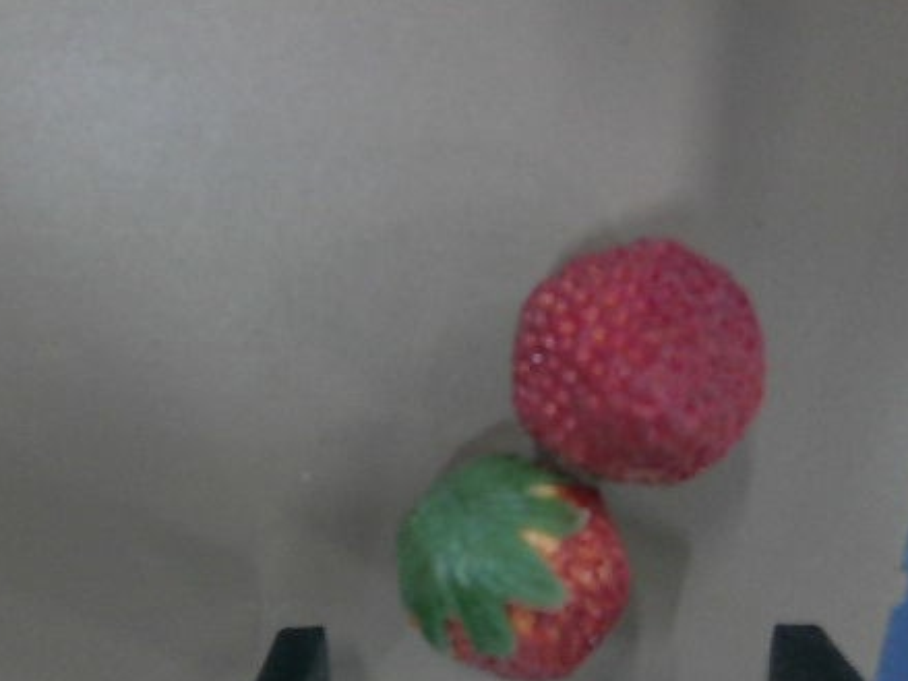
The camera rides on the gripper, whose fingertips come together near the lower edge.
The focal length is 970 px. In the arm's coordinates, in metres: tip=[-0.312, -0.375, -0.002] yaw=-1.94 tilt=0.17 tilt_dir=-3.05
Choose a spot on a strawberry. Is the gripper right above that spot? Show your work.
Strawberry: at (511, 553)
Spot straight below the gripper: (547, 662)
Error right in the image ≈ -0.008 m
Error up in the image ≈ 0.034 m
Image right, in the arm's axes = (cos(yaw), sin(yaw)) = (cos(-1.94), sin(-1.94)) = (-0.361, -0.933)
Image up, in the arm's axes = (-sin(yaw), cos(yaw)) = (0.933, -0.361)
Move = error right · image right + error up · image up = -0.008 · (-0.361, -0.933) + 0.034 · (0.933, -0.361) = (0.035, -0.005) m
Target = tip + move = (-0.312, -0.375) + (0.035, -0.005) = (-0.277, -0.380) m
Length of the move = √(0.035² + (-0.005)²) = 0.035 m
Lined up (within 0.02 m)? 0.035 ≥ 0.02, so no
